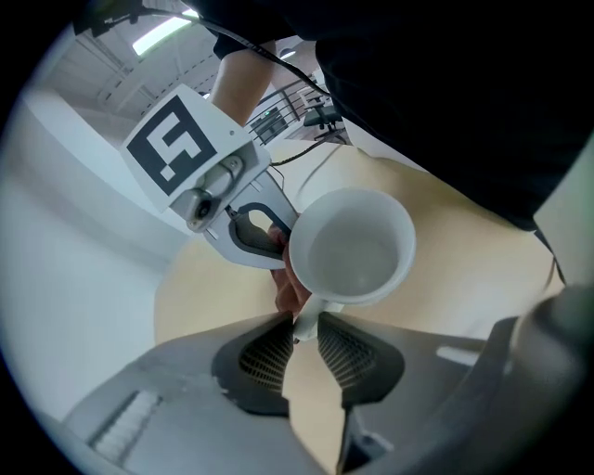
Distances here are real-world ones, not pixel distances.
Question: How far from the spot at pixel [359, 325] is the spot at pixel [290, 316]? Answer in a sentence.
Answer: The estimated distance from the spot at pixel [359, 325] to the spot at pixel [290, 316] is 5.2 cm.

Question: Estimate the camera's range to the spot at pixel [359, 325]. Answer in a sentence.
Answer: The spot at pixel [359, 325] sits 7.5 cm from the camera.

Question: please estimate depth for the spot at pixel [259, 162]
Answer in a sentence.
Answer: The spot at pixel [259, 162] has a depth from the camera of 11.4 cm.

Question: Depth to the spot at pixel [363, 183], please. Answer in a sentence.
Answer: In this image, the depth of the spot at pixel [363, 183] is roughly 23.7 cm.

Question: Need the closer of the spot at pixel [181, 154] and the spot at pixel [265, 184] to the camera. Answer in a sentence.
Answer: The nearer to the camera, of the spot at pixel [181, 154] and the spot at pixel [265, 184], is the spot at pixel [181, 154].

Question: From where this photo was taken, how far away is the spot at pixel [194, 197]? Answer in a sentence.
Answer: Along the camera's viewing axis, the spot at pixel [194, 197] is 9.2 cm out.

